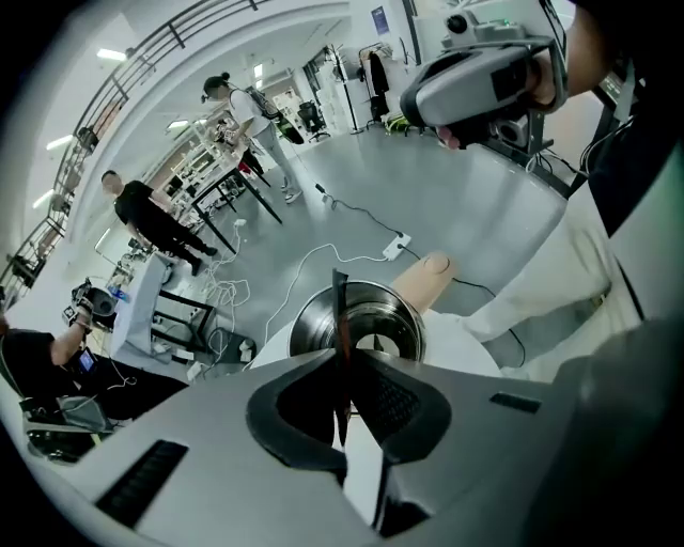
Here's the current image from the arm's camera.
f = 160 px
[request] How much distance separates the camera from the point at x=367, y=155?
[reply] Approximately 83 in.
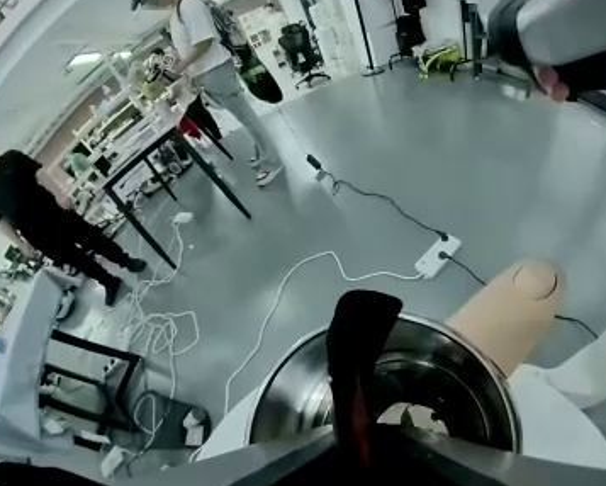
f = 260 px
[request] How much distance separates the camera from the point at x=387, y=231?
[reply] Approximately 52 in.
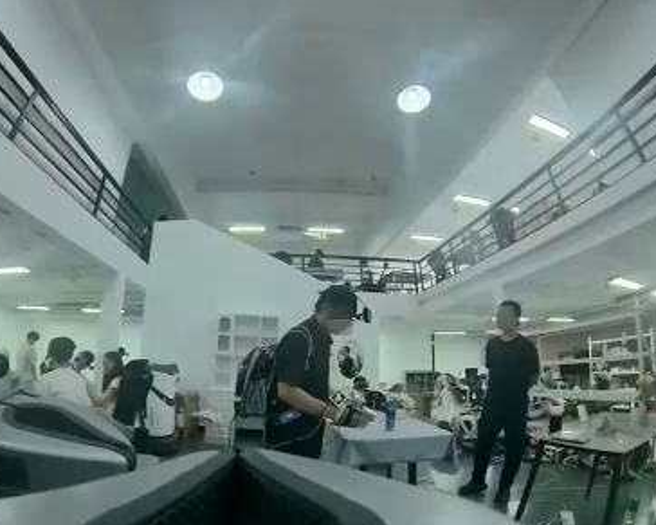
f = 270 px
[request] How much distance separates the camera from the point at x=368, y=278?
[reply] Approximately 280 in.
